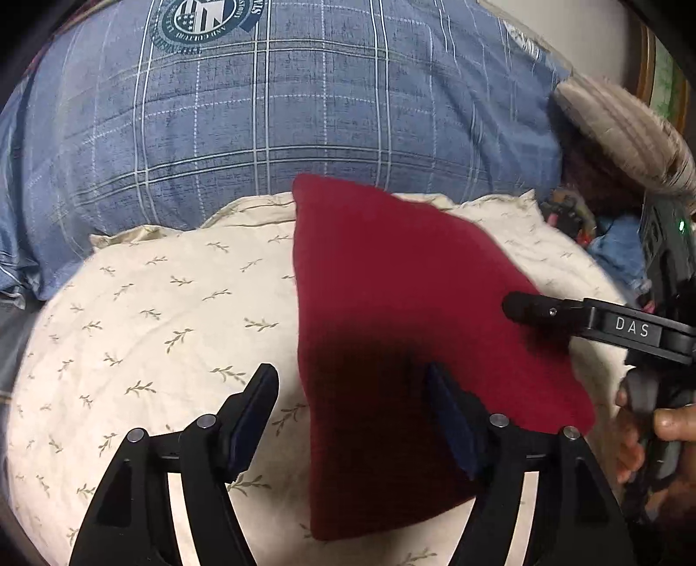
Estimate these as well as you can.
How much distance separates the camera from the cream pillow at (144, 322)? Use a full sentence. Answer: The range from the camera to the cream pillow at (144, 322) is 20.4 centimetres.
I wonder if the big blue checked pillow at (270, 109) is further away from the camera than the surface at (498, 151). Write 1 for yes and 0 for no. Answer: 0
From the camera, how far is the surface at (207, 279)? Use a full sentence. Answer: The depth of the surface at (207, 279) is 24.5 centimetres.
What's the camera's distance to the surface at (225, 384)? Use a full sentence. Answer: From the viewpoint of this photo, the surface at (225, 384) is 17.9 centimetres away.
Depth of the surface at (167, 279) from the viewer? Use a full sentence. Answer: The camera sees the surface at (167, 279) at a depth of 24.0 centimetres.
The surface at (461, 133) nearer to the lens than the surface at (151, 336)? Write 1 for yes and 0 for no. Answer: 0
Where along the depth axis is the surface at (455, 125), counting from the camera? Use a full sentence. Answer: Relative to the camera, the surface at (455, 125) sits at a depth of 35.5 centimetres.
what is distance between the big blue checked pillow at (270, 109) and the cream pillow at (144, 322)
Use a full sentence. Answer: The direct distance between the big blue checked pillow at (270, 109) and the cream pillow at (144, 322) works out to 28.4 centimetres.
